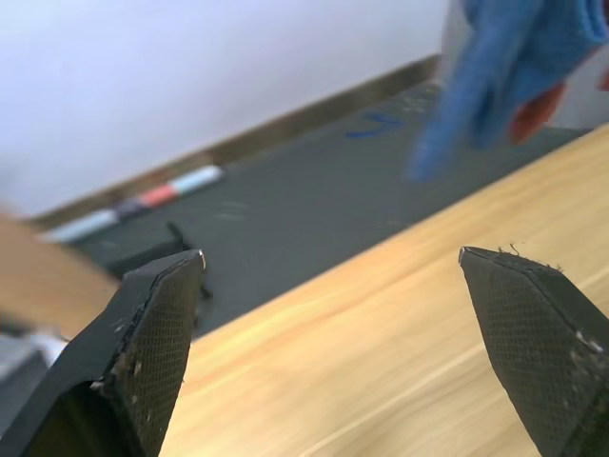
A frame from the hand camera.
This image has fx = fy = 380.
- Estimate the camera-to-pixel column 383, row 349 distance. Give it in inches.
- 9.5 in
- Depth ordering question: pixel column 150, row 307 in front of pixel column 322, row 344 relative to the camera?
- Yes
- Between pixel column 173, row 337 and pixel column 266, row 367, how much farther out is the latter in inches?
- 6.6 in
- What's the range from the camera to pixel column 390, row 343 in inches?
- 9.5 in
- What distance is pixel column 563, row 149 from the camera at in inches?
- 12.0 in
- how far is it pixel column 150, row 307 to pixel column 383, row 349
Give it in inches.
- 8.0 in
